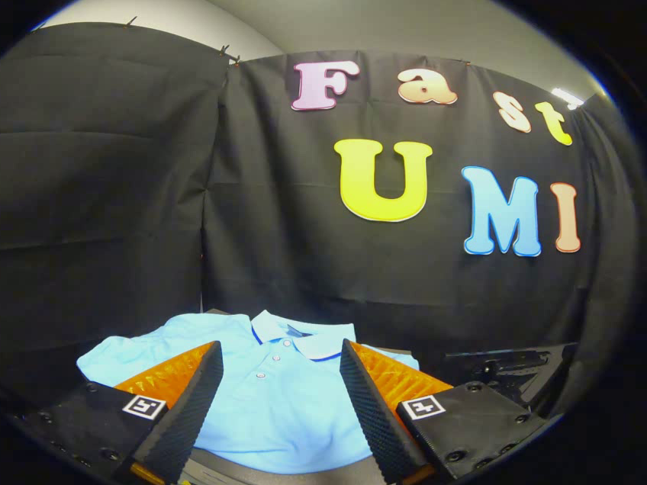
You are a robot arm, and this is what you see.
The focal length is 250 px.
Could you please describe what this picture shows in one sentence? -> A light blue polo shirt lies between the two fingers of a gripper, in front of a black cloth backdrop with colourful letters reading "Fast UMI".
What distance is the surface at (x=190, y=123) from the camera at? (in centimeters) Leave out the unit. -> 67.1
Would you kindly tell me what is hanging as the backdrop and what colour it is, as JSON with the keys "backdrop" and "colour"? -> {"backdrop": "cloth", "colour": "black"}
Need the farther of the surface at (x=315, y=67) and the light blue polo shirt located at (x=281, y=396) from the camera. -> surface at (x=315, y=67)
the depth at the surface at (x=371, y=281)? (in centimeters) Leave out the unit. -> 73.0
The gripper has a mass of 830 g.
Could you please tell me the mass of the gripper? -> The gripper has a mass of 830 g.
